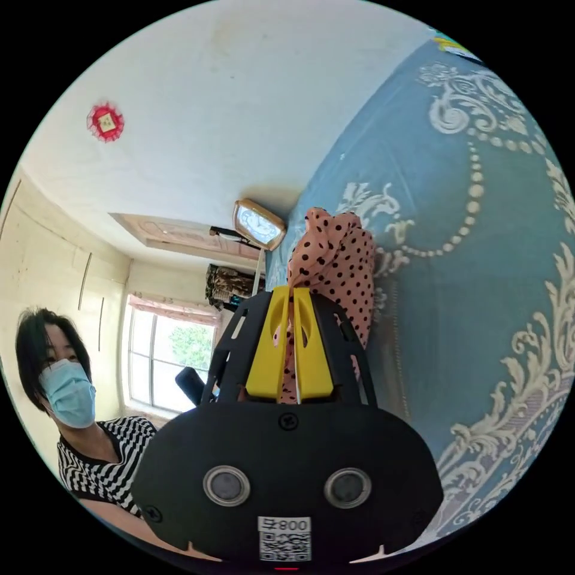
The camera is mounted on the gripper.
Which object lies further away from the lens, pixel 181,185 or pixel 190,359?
pixel 190,359
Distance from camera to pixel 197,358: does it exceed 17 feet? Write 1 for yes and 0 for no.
0
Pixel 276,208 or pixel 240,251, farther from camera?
pixel 240,251
